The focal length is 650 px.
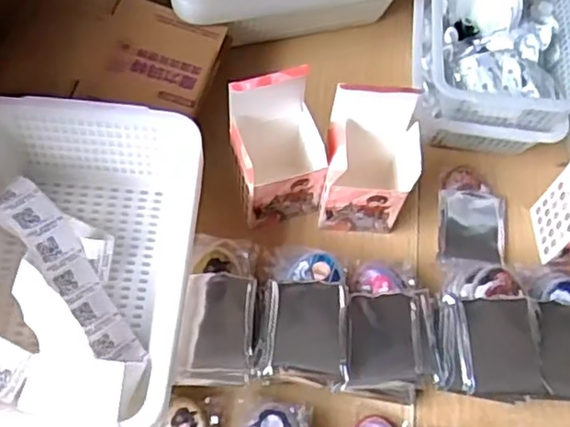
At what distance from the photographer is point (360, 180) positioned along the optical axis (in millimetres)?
852

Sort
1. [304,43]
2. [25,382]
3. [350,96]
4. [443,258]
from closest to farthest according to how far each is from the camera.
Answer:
[25,382] < [350,96] < [443,258] < [304,43]

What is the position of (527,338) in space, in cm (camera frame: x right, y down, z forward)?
(26.0, 13.5, 70.9)

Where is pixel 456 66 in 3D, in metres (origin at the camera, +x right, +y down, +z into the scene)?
(0.206, -0.177, 0.790)

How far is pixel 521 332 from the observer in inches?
27.98

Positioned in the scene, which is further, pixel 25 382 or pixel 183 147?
pixel 183 147

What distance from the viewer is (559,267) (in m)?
0.805

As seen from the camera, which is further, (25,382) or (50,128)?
(50,128)

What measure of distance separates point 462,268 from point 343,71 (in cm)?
32.4

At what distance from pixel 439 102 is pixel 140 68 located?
376 millimetres

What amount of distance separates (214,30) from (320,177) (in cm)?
23.5

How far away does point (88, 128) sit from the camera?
0.735m

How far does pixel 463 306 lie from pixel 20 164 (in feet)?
1.721

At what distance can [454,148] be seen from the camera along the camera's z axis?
0.864 m

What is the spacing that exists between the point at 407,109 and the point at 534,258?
0.874 feet

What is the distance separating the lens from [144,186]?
764 millimetres

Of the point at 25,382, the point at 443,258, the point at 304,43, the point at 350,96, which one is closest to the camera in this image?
the point at 25,382

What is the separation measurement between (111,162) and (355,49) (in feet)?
1.269

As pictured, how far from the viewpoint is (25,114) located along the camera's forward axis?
0.713m

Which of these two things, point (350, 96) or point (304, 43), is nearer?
point (350, 96)

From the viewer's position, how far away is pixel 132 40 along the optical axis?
78.2 cm

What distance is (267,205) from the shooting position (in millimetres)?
752

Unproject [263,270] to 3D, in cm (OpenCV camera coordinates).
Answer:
(-2.5, 6.8, 76.9)
